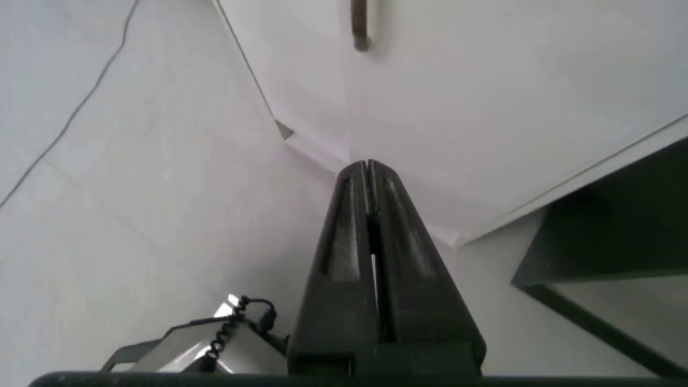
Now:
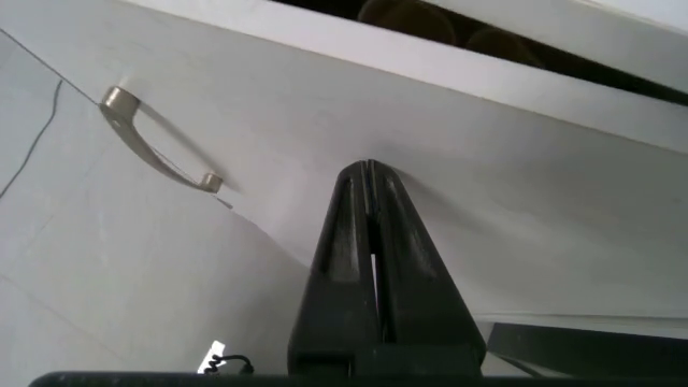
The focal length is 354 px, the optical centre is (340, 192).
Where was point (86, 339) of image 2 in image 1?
[145, 243]
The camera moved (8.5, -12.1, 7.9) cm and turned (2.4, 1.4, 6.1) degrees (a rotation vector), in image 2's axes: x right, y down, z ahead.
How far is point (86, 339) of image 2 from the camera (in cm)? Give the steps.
Same point in image 1: (145, 243)
Lens distortion: small
Corrected for the turn = (145, 243) rotated by (-2.4, -1.4, -6.1) degrees = (139, 280)
Shift in y = 280 - 339 = -59 px
Pixels from centre = 280 - 192 = 88 px
Depth = (focal length * move down - pixels from centre * move ahead) / shift = (354 * (-12.1) - 88 * 7.9) / (-59) = (-4283.4 - 695.2) / (-59) = -4978.6 / (-59) = 84.4 cm
